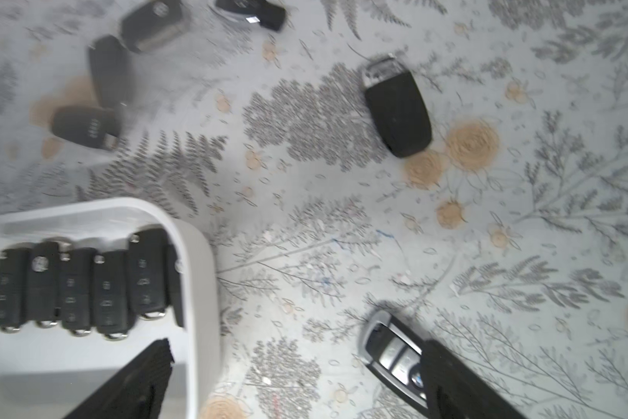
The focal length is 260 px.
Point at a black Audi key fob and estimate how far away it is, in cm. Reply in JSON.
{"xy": [394, 99], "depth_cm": 20.4}
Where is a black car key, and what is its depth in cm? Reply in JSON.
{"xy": [10, 275], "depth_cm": 22.7}
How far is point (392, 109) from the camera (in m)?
0.20
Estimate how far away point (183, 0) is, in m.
0.26
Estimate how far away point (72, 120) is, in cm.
23.7
